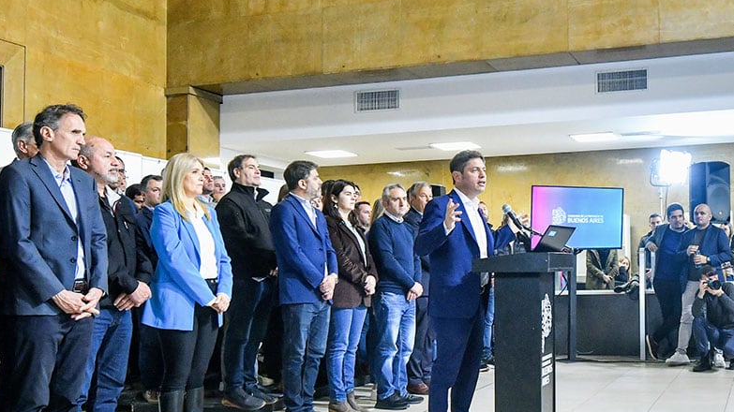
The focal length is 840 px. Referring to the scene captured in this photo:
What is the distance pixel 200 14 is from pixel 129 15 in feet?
2.85

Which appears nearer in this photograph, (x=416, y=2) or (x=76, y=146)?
(x=76, y=146)

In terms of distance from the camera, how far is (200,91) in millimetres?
12227

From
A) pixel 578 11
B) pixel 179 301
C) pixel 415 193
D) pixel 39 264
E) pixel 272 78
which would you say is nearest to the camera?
pixel 39 264

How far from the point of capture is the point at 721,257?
785 centimetres

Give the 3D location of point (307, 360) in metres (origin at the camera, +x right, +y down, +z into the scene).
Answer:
(-0.35, 0.99, 5.53)

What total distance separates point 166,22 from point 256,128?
1.83 metres

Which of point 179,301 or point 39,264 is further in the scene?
point 179,301

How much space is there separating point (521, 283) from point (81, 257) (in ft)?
6.45

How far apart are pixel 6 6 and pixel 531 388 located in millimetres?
8113

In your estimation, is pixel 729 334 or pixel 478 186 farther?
pixel 729 334

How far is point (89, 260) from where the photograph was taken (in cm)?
390

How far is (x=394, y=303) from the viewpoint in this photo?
6.28 meters

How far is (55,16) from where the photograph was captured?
1066 cm

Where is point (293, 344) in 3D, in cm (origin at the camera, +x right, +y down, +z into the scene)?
(-41, 85, 533)

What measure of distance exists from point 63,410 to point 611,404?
3612 mm

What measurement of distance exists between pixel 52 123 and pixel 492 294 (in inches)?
86.2

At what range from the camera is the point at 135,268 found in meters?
4.50

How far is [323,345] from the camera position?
5.83m

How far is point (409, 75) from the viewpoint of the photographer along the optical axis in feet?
36.1

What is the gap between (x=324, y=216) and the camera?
20.1 ft

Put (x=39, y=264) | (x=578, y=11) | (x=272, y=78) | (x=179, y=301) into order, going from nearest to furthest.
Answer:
(x=39, y=264) → (x=179, y=301) → (x=578, y=11) → (x=272, y=78)

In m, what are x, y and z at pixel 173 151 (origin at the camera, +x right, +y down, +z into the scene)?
(-2.48, -0.73, 12.11)
